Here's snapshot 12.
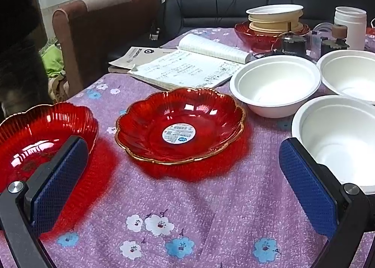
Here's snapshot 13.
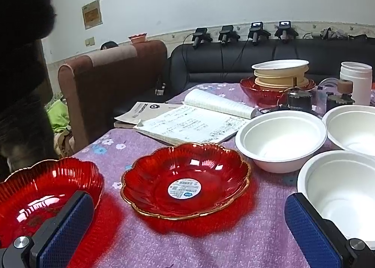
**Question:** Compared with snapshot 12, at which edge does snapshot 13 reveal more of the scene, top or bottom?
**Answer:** top

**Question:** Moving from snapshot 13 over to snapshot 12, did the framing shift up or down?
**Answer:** down

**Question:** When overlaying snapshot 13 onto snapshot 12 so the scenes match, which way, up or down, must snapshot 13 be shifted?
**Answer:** up

